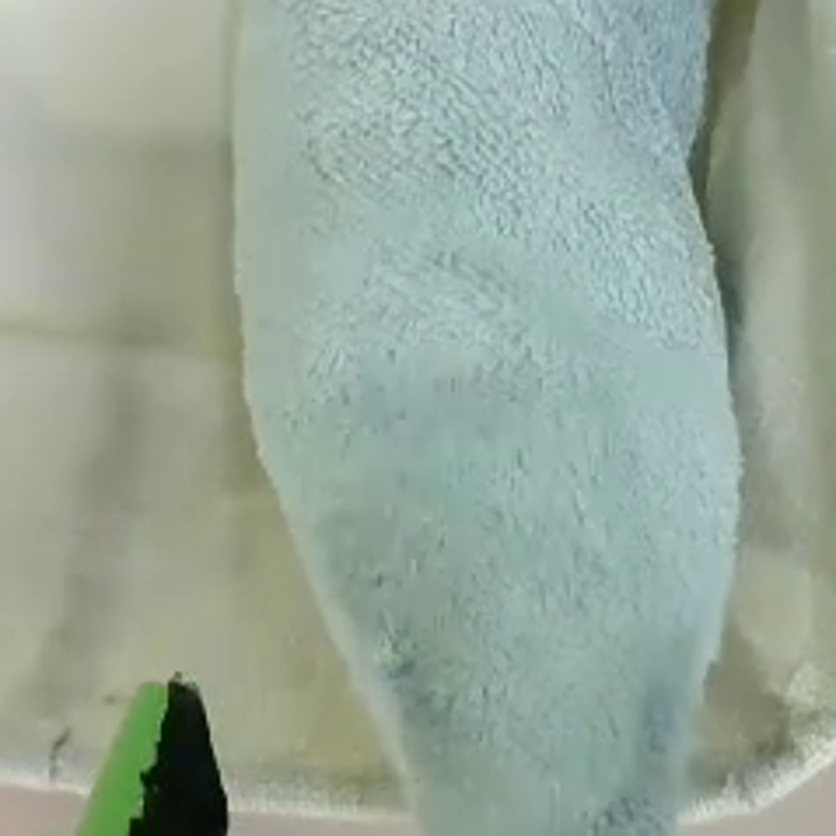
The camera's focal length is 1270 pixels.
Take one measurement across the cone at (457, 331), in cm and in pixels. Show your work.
Actual span ≈ 6.8 cm
Endpoints: (242, 339), (724, 322)
Span in pixels = √((724 - 242)² + (339 - 322)²) = 482 px
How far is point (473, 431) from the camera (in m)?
0.154
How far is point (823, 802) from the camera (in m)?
0.427
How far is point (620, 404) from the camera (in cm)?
16.0
